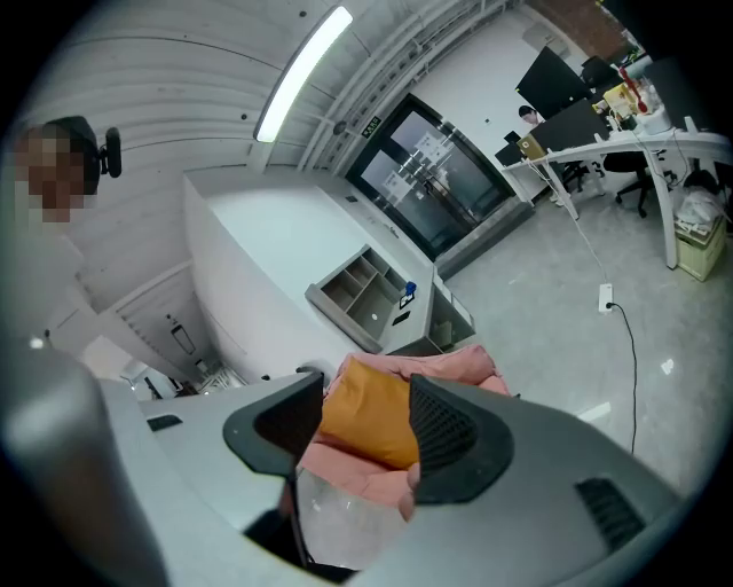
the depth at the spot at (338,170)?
2.63 m.
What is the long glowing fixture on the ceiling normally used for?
It is used to light up the room.
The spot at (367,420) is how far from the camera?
0.58 m.
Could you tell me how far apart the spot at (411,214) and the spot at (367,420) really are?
3.19 m.
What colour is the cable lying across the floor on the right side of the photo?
Black
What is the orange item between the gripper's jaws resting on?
The orange item is resting on a soft pink item.
